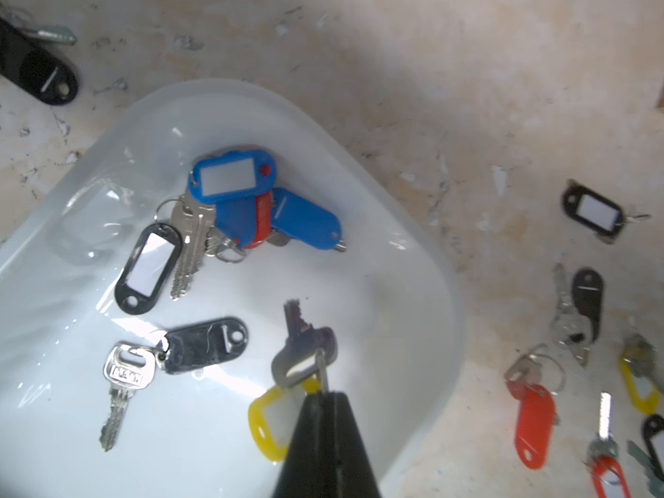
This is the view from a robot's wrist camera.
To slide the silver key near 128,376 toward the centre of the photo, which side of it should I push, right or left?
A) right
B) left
B
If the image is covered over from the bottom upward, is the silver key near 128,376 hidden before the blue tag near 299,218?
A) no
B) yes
B
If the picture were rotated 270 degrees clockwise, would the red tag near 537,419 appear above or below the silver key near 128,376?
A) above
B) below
A
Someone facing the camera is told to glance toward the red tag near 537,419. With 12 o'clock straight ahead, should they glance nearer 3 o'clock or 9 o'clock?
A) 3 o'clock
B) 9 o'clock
B
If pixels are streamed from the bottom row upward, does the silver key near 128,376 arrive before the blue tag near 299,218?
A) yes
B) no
A
